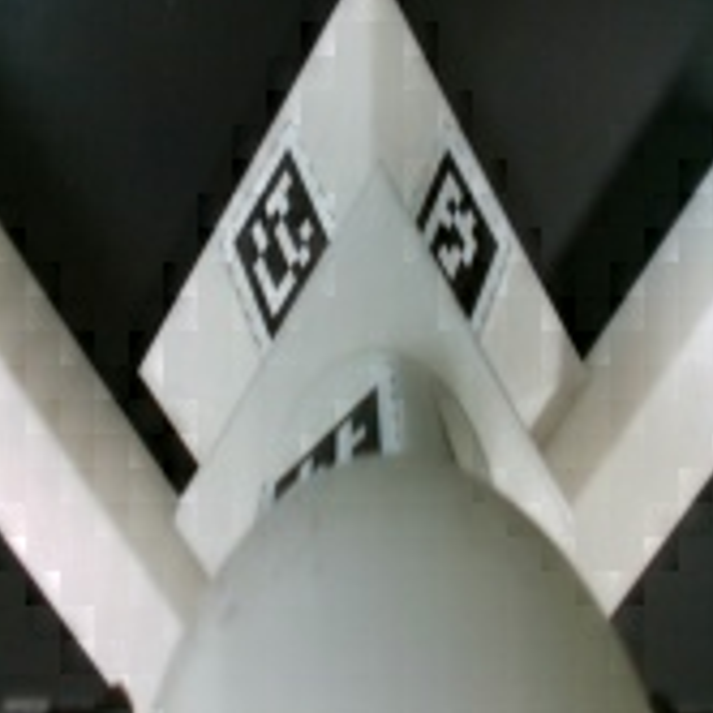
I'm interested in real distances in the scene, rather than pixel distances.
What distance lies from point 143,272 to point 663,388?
0.435ft

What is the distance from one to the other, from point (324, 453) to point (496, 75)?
0.095 m

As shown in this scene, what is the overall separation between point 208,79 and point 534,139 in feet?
0.282

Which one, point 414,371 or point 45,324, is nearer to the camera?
point 414,371

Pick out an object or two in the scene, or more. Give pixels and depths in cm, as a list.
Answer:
- bulb [393, 629]: 6.5 cm

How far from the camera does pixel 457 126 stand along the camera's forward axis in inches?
6.73

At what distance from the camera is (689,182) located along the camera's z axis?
185 mm

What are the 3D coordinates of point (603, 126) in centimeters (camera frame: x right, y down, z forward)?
(6.5, -3.4, 18.2)

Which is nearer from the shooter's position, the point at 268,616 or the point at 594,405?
the point at 268,616

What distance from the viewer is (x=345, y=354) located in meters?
0.125

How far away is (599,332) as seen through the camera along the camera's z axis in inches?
7.51

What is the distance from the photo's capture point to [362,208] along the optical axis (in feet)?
0.396

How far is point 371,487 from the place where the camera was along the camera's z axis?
7.5 cm

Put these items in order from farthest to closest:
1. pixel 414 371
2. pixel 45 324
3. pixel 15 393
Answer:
pixel 45 324 > pixel 15 393 > pixel 414 371

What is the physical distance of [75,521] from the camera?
0.160 m

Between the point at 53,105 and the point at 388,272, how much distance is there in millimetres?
104

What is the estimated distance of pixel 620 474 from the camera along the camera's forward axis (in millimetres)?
164

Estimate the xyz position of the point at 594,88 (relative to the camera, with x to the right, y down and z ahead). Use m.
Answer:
(0.062, -0.039, 0.180)
